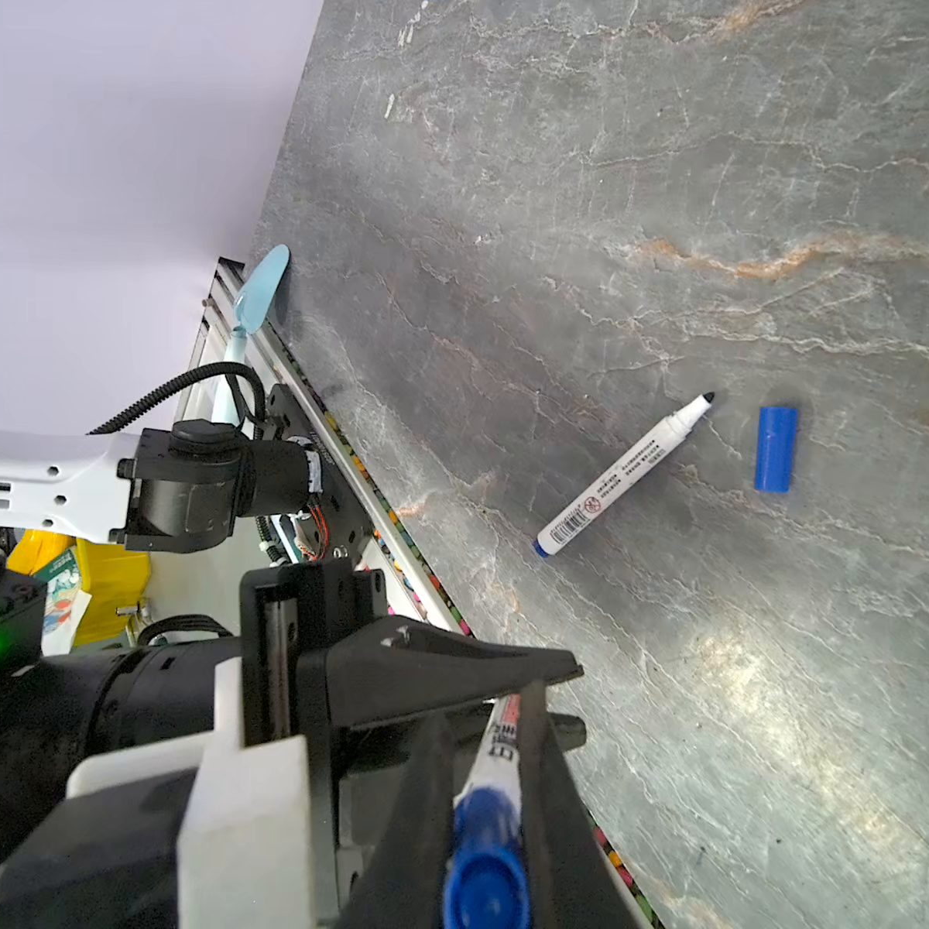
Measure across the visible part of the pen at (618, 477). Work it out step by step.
Physical size ≈ 12.2 cm
Opposite edges: (537, 551), (714, 392)
Size in pixels = √((714 − 537)² + (551 − 392)²) = 238 px
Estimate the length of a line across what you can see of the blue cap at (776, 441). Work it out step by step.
Physical size ≈ 3.4 cm
Opposite edges: (771, 491), (780, 407)
Size in pixels = √((780 − 771)² + (491 − 407)²) = 84 px
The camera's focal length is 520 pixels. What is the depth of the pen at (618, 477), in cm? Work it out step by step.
Depth = focal length × physical size / size in pixels = 520 × 12.2 / 238 = 26.7 cm
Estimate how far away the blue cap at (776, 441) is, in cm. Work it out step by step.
Depth = focal length × physical size / size in pixels = 520 × 3.4 / 84 = 21.0 cm
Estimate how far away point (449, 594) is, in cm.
36.3
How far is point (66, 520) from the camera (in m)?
0.346
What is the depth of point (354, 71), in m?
0.453
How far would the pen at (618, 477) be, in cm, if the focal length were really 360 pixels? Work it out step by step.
Depth = focal length × physical size / size in pixels = 360 × 12.2 / 238 = 18.5 cm
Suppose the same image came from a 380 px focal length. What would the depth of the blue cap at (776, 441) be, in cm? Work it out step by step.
Depth = focal length × physical size / size in pixels = 380 × 3.4 / 84 = 15.4 cm
